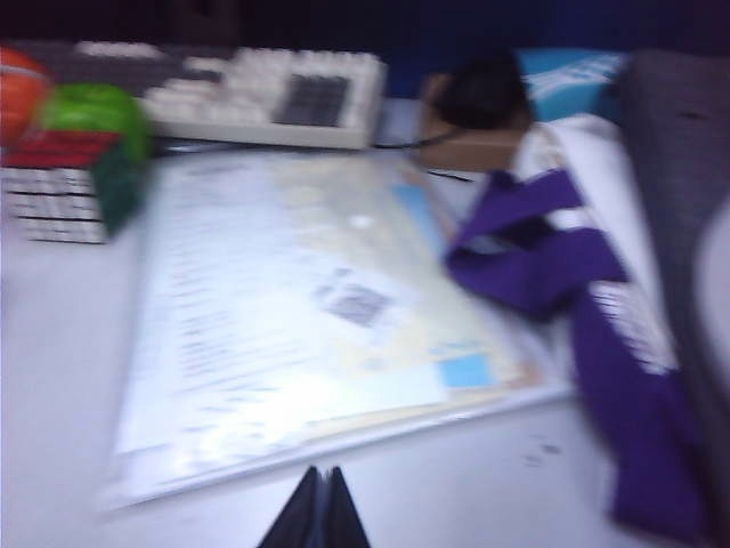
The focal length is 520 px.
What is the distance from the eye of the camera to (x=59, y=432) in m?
0.239

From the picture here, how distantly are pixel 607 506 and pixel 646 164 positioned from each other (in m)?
0.190

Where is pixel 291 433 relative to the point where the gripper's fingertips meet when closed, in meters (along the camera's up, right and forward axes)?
(-0.035, -0.027, 0.137)

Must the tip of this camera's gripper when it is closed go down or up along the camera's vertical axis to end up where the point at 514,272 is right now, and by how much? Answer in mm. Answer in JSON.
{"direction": "up", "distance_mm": 37}

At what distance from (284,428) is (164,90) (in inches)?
14.52

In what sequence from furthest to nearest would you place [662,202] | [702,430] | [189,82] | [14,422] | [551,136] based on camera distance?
[189,82], [551,136], [662,202], [14,422], [702,430]

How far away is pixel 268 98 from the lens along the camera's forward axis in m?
0.472

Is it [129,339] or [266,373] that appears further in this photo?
[129,339]

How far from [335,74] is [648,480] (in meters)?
0.421

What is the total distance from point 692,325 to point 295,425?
7.02 inches

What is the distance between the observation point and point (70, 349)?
0.280m

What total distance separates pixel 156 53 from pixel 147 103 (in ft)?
0.318

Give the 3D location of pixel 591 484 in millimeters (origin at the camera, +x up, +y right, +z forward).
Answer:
(-92, 95, 226)

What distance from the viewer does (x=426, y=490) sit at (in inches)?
8.71

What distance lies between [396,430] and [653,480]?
0.106 m

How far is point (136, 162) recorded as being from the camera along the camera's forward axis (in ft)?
1.337

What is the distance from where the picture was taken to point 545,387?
0.262 metres

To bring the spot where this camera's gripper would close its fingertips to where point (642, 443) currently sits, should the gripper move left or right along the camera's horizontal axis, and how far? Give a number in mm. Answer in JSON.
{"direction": "right", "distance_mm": 121}

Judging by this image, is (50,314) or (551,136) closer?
(50,314)

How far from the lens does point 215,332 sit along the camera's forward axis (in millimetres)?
277

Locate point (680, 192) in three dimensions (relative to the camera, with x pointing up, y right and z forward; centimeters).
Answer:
(4.2, 16.2, 27.3)

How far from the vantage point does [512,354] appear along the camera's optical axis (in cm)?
27.4

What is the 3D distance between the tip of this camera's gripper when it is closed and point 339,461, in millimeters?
142

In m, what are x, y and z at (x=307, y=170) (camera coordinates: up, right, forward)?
(0.083, -0.053, 0.426)

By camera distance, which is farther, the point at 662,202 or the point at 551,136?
the point at 551,136

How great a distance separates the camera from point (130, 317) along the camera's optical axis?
299 millimetres

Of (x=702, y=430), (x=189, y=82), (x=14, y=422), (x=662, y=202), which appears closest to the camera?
(x=702, y=430)
